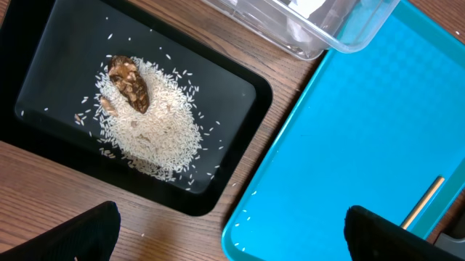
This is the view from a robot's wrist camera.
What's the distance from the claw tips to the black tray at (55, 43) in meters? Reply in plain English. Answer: approx 0.287 m
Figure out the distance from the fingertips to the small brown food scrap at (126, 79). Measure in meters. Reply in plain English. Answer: Close to 0.218 m.
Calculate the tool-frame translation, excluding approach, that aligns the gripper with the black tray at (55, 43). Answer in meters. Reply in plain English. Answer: Move the gripper 0.197 m left and 0.045 m up.
